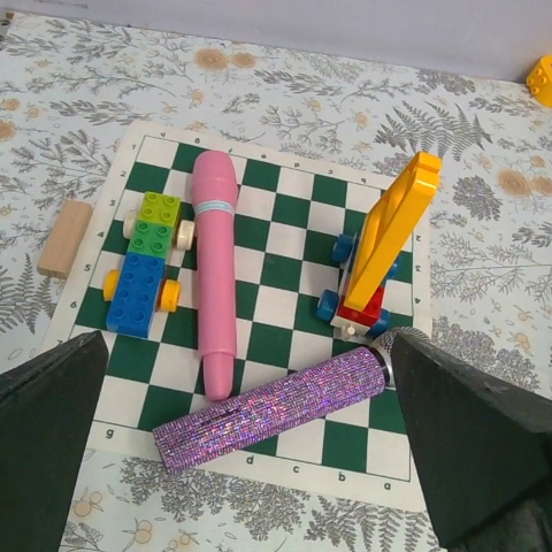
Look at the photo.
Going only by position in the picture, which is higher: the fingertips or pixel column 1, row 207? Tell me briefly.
In the picture, pixel column 1, row 207 appears higher than the fingertips.

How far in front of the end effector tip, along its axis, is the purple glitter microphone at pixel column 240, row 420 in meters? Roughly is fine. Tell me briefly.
Still 0.07 m.

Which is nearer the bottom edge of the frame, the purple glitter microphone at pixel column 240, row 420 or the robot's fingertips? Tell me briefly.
The purple glitter microphone at pixel column 240, row 420 is closer to the bottom edge than the robot's fingertips.

